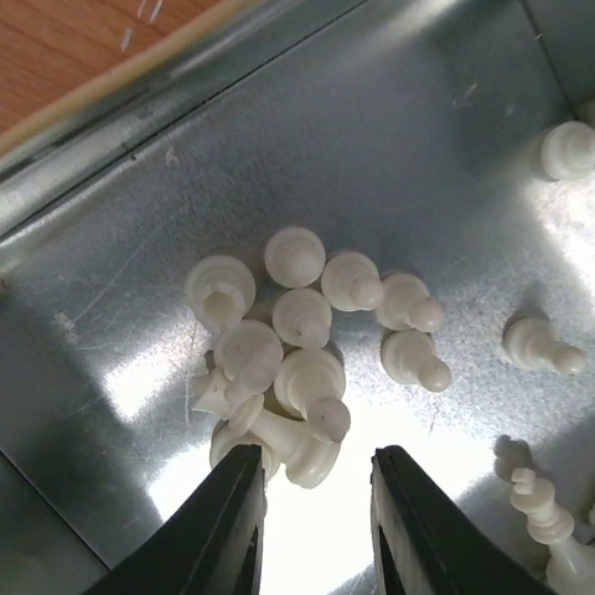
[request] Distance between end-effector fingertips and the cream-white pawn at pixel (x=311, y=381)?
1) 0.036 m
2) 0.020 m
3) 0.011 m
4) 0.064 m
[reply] 1) 0.036 m
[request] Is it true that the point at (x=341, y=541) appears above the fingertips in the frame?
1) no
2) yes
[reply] 1) no
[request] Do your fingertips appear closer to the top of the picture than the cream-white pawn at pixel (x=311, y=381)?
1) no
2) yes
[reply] 1) no
